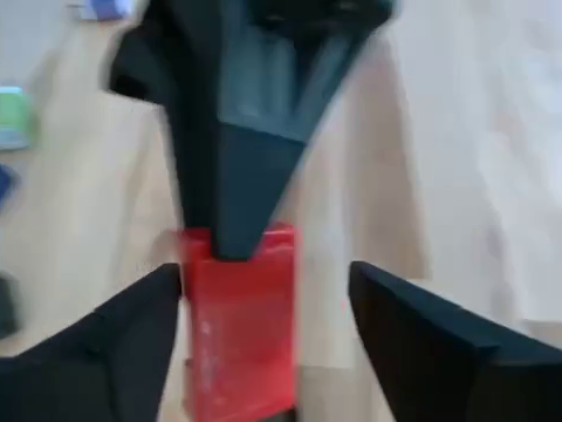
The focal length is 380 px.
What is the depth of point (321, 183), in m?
0.246
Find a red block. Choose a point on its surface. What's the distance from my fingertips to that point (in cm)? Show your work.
Where the fingertips would meet: pixel (273, 275), depth ≈ 10.9 cm
Red block: pixel (240, 292), depth ≈ 10.6 cm
Ahead = object depth − fingertip depth = 10.6 − 10.9 = -0.3 cm
Right of the fingertips ≈ -0.9 cm
Down from the fingertips ≈ 0.4 cm
Total distance = √(ahead² + right² + down²) = √((-0.3)² + (-0.9)² + 0.4²) = 1.0 cm
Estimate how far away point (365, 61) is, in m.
0.295
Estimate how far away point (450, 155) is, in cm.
24.8
